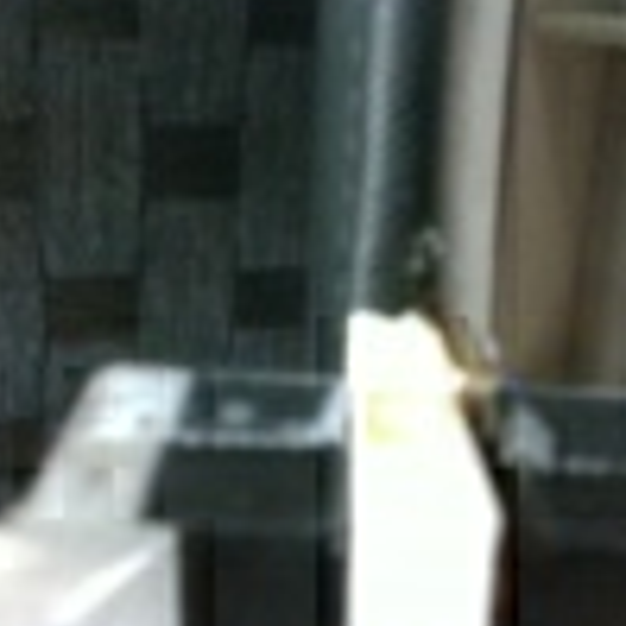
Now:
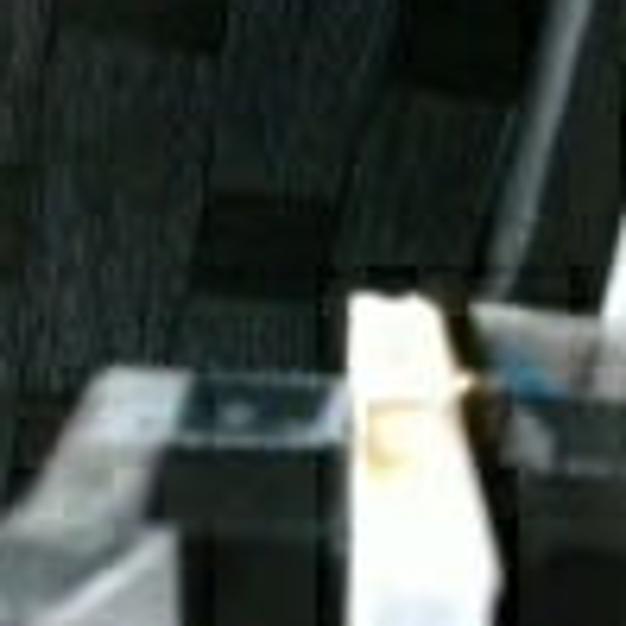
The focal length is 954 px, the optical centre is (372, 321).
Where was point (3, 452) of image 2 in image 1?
out of view
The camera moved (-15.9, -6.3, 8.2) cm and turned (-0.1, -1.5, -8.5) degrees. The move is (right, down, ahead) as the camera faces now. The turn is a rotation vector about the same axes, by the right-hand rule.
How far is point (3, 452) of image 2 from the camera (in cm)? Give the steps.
Match in image 1: out of view, so can't triangulate
Estimated depth ≈ 25.1 cm
